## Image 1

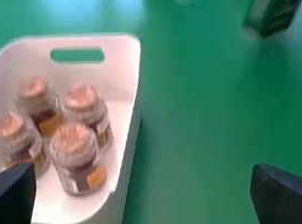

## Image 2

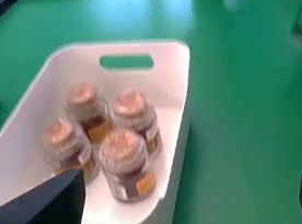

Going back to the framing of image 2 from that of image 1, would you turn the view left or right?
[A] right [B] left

[B] left

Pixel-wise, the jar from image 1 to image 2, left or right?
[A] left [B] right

[B] right

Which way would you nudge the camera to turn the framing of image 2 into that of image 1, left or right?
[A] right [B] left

[A] right

